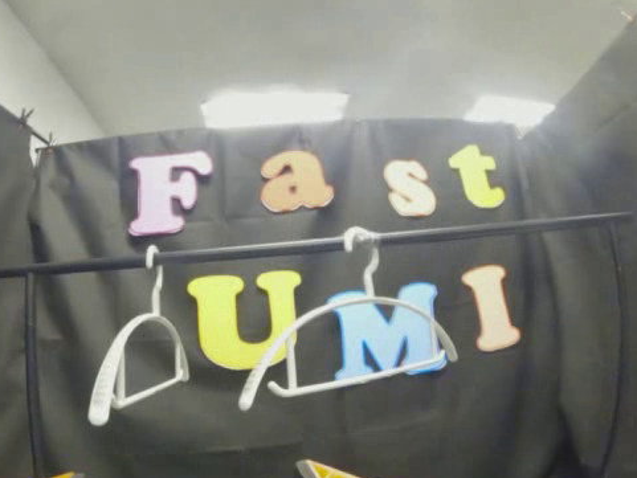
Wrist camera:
Query: Which sits further from the lens, the thin dark rail at (x=309, y=245) or the point at (x=382, y=168)?
Result: the point at (x=382, y=168)
Query: Work out how far the point at (x=350, y=280) is from the camera's viewpoint.
Result: about 127.0 centimeters
Query: Depth reading at the point at (x=276, y=307)?
Result: about 121.2 centimeters
Query: How far into the scene is the point at (x=162, y=347), counting from the camera?
Result: about 107.3 centimeters
